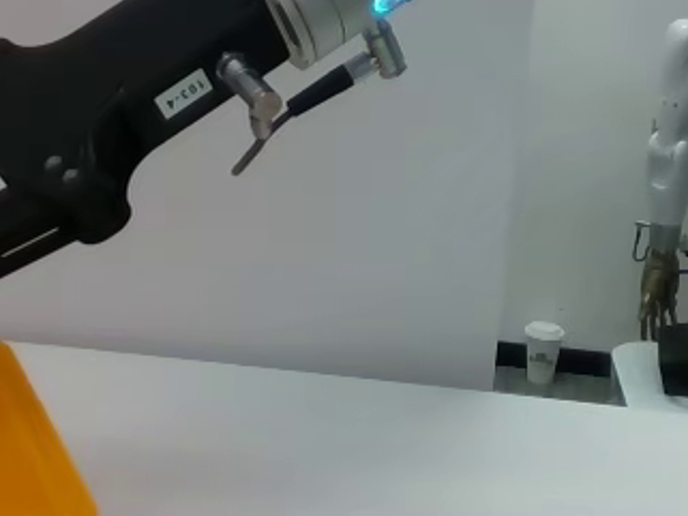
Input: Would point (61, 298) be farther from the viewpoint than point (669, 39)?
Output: No.
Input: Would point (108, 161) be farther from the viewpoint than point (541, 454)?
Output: No.
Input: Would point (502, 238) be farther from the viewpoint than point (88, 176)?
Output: Yes.
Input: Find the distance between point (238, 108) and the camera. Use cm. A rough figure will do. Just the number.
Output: 76
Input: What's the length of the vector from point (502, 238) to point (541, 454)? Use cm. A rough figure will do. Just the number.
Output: 14
